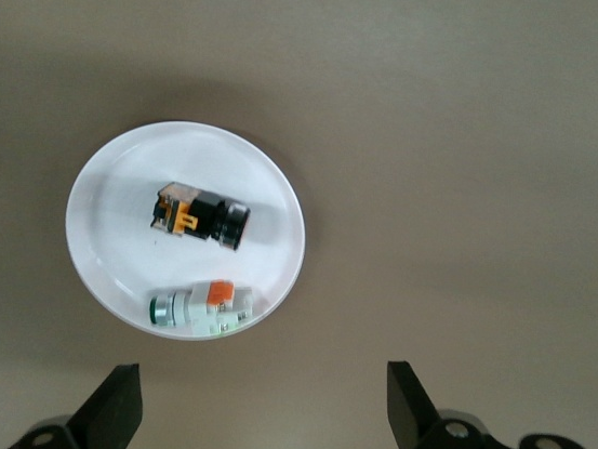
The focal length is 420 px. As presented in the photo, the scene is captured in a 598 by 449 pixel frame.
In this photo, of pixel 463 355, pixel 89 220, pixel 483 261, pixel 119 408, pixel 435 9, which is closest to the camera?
pixel 119 408

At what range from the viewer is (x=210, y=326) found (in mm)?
336

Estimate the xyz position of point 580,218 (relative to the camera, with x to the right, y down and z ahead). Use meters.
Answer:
(0.240, -0.006, 0.358)

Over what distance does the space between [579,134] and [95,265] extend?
1.318ft

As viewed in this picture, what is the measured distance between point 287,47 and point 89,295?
0.265 m

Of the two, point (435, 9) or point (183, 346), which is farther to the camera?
point (183, 346)

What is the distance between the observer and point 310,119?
316 mm

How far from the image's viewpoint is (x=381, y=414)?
428mm

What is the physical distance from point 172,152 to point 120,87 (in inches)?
2.30

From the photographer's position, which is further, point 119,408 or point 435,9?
point 435,9

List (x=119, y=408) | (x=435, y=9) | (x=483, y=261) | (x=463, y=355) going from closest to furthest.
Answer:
(x=119, y=408) → (x=435, y=9) → (x=483, y=261) → (x=463, y=355)

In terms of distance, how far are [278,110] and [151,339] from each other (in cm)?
23.4

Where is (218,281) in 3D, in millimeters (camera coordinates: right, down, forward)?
(-68, 49, 357)

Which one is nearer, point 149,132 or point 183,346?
point 149,132

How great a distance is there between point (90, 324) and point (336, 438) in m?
0.270

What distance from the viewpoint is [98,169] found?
309mm

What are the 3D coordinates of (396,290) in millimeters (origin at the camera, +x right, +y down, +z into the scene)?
(86, 59, 374)

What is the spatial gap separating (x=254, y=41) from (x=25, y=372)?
14.25 inches

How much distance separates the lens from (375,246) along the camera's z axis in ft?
1.173

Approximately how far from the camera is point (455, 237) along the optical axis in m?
0.359

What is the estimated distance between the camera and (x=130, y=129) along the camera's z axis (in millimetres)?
311

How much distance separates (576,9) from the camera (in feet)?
0.976

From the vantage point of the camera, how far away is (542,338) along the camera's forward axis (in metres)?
0.403
